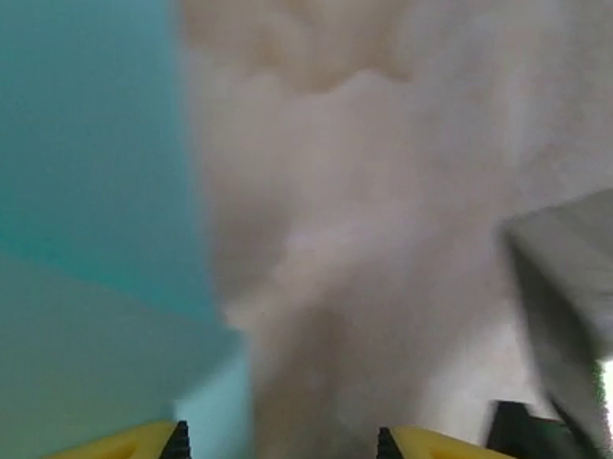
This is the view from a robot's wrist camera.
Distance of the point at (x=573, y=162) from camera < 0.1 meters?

no

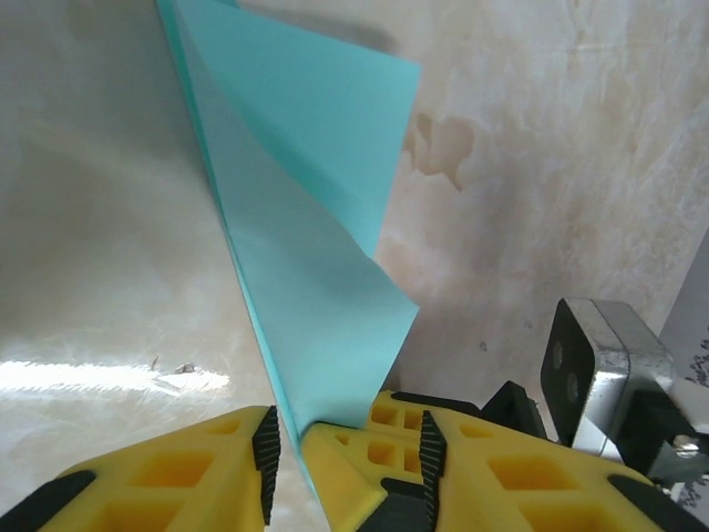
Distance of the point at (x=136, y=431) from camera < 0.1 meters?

no

